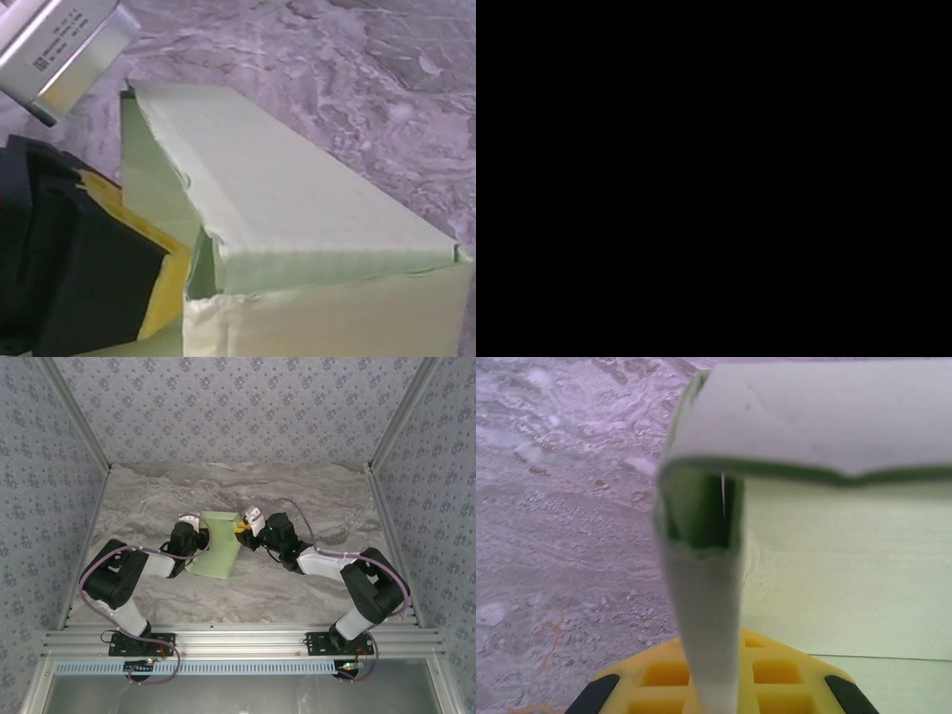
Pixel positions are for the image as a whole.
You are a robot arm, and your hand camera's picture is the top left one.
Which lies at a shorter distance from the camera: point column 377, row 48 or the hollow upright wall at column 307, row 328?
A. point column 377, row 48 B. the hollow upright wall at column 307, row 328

B.

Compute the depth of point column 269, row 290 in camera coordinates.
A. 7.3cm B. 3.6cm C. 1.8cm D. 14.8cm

A.

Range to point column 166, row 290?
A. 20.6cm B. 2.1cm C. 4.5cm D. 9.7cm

A.

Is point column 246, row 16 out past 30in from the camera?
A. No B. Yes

A.

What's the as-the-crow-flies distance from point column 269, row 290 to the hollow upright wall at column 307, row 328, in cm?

0.8cm

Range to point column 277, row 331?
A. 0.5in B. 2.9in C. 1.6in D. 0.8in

B.

